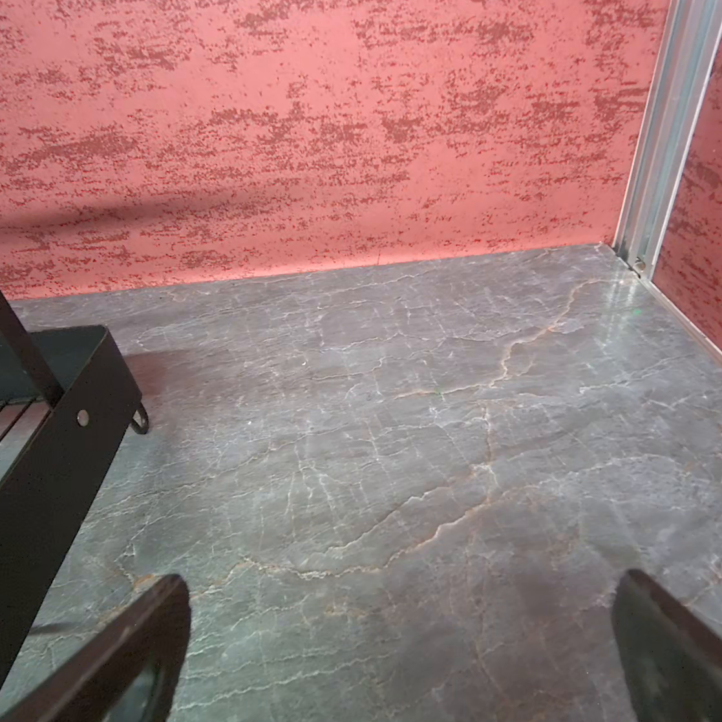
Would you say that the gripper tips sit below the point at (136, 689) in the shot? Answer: no
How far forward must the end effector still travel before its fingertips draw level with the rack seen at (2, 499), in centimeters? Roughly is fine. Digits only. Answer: 7
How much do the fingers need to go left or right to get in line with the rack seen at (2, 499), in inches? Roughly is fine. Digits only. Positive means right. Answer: -6
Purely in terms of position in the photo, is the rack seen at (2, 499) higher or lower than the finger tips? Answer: higher
